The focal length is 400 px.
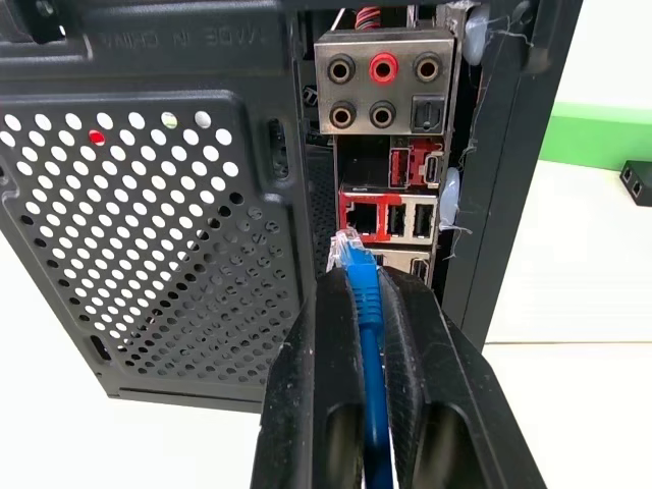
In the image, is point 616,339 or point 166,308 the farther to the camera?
point 616,339

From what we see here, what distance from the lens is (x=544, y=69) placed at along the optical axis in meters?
0.102

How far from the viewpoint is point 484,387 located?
0.061 meters

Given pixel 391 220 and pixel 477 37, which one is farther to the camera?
pixel 391 220

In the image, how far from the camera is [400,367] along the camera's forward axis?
67 millimetres

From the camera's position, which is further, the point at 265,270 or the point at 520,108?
the point at 265,270

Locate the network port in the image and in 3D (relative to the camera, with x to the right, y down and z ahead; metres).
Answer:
(360, 216), at (0.014, -0.010, 0.140)

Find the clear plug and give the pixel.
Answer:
(344, 248)

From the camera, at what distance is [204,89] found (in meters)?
0.114

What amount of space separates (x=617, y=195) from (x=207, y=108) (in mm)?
409

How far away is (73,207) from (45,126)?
31 mm

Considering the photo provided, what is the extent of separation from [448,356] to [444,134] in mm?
78

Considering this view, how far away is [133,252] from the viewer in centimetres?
15.5

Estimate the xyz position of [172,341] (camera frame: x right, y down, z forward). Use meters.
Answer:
(-0.069, 0.046, 0.187)

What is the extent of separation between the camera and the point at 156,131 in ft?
0.403

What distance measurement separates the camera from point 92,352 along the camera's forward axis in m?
0.204

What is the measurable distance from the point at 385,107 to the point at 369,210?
0.038 m

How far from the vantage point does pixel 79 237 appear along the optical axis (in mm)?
154

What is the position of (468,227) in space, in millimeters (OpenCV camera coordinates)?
(49, -5, 134)
